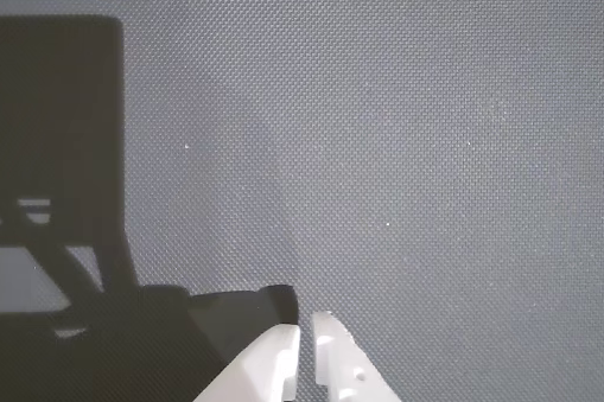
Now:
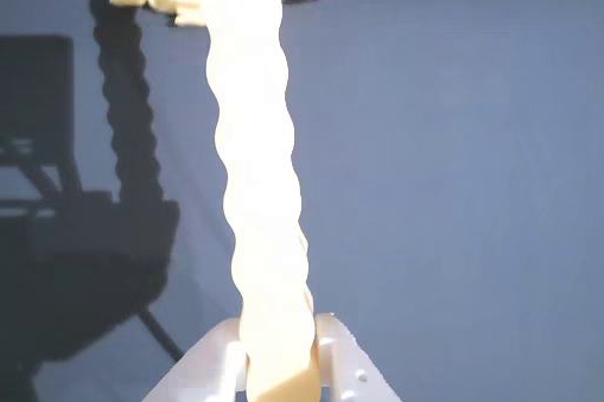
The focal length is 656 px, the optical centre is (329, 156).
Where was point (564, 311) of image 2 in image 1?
out of view
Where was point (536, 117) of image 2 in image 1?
out of view
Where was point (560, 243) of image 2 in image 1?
out of view
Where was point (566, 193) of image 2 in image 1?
out of view
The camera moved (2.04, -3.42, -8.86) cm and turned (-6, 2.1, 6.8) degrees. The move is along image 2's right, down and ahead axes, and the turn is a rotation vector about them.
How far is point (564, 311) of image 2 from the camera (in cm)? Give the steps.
Same point in image 1: out of view, so can't triangulate
Estimated depth ~ 22.5 cm
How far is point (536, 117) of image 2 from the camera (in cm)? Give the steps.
Same point in image 1: out of view, so can't triangulate
Estimated depth ~ 21.8 cm
